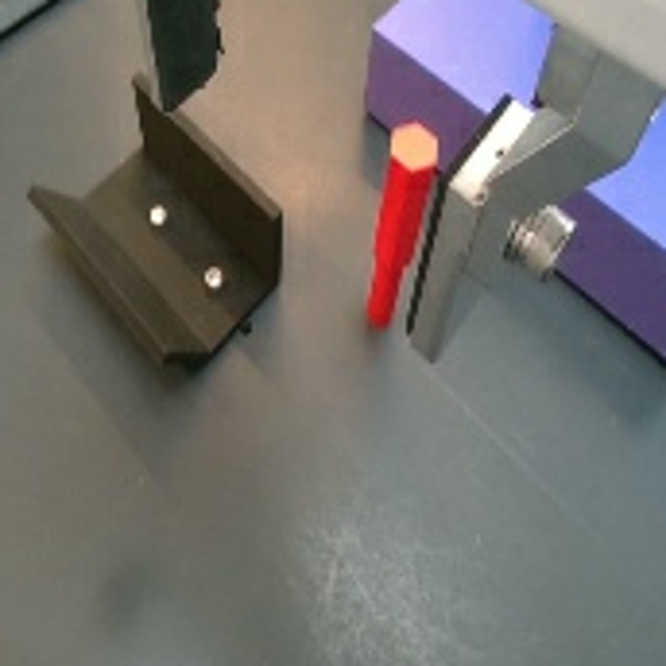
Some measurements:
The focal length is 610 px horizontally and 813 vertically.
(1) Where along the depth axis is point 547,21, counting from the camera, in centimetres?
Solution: Its depth is about 38.7 cm.
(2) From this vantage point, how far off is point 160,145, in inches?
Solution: It's 14.2 in away.
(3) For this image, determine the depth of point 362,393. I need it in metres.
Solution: I'd estimate 0.331 m.
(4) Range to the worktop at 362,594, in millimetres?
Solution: Depth: 287 mm.
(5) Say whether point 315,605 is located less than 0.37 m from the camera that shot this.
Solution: Yep
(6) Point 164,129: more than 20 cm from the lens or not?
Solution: Yep
